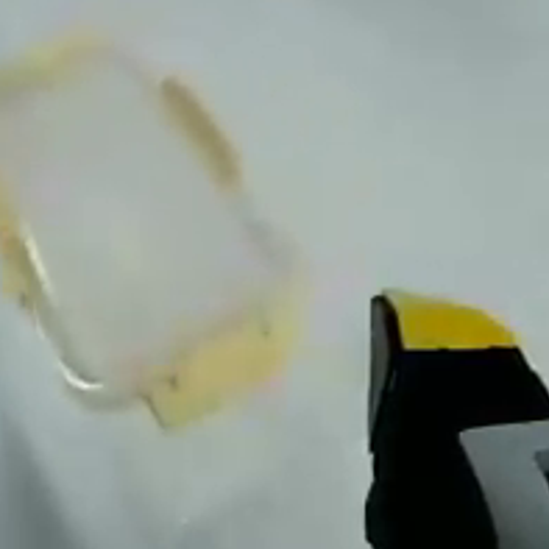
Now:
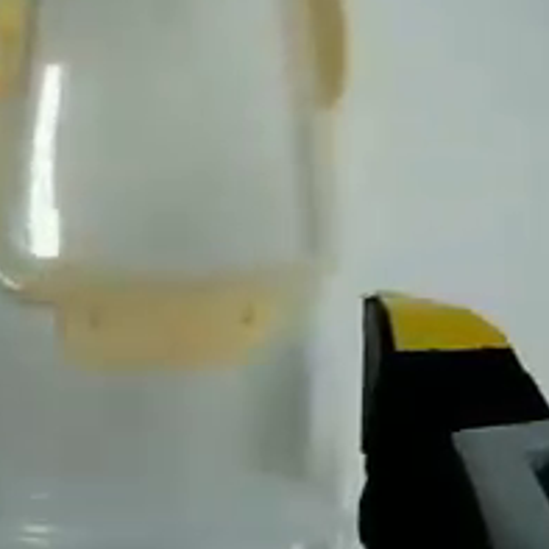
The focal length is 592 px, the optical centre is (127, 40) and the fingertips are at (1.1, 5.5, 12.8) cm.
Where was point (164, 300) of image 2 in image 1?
[206, 342]
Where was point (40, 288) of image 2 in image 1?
[118, 377]
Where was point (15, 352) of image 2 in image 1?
[134, 452]
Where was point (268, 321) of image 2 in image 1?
[282, 327]
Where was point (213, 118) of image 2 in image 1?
[167, 228]
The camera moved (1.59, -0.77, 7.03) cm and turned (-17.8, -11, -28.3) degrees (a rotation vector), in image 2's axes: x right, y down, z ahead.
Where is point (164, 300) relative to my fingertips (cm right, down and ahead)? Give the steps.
Same point in image 1: (206, 342)
Lens distortion: too large to triangulate
Depth by eye ≈ 15.8 cm
Right of the camera ≈ 1.1 cm
Down from the camera ≈ 7.5 cm
Offset = (right, down, depth) - fingertips = (1.1, 7.5, 15.8) - (1.1, 5.5, 12.8) = (0.0, 2.0, 3.0) cm
Between the fingers? no
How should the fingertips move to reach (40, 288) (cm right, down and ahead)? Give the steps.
Same point in image 1: (118, 377)
Lens distortion: too large to triangulate
Depth by eye ≈ 15.6 cm
Right of the camera ≈ -2.5 cm
Down from the camera ≈ 7.0 cm
Offset = (right, down, depth) - fingertips = (-2.5, 7.0, 15.6) - (1.1, 5.5, 12.8) = (-3.6, 1.5, 2.8) cm
Between the fingers? no
